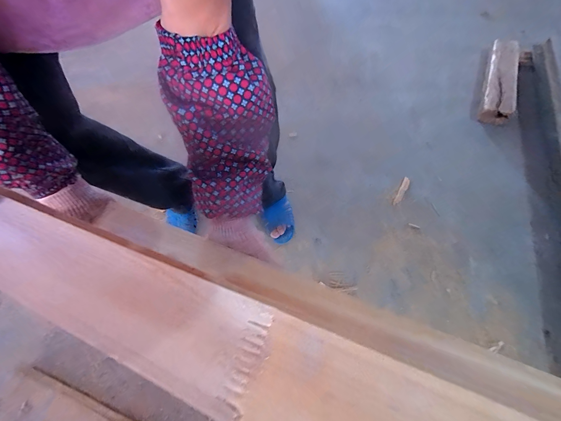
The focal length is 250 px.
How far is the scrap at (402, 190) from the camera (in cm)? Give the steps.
Edge pixels: (408, 178), (394, 205)
Physical span ≈ 8.8 cm
Span in the image = √((408 − 394)² + (205 − 178)²) = 30 px
Depth = focal length × physical span / span in the image = 250 × 8.8 / 30 = 73.3 cm
